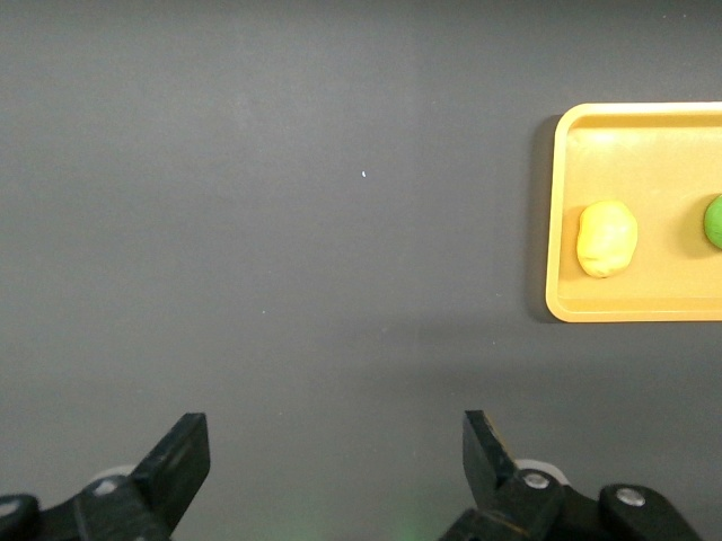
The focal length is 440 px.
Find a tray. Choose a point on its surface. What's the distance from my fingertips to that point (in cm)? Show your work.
Where the fingertips would meet: pixel (337, 440), depth ~ 16.4 cm
Tray: pixel (650, 157), depth ~ 53.6 cm
Ahead = object depth - fingertip depth = 53.6 - 16.4 = 37.2 cm
Right of the fingertips ~ 36.4 cm
Down from the fingertips ~ -20.8 cm
Straight-line distance = sqrt(ahead**2 + right**2 + down**2) = sqrt(37.2**2 + 36.4**2 + (-20.8)**2) = 56.0 cm
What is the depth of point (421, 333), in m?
0.577
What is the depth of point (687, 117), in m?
0.514
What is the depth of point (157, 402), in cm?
59.5
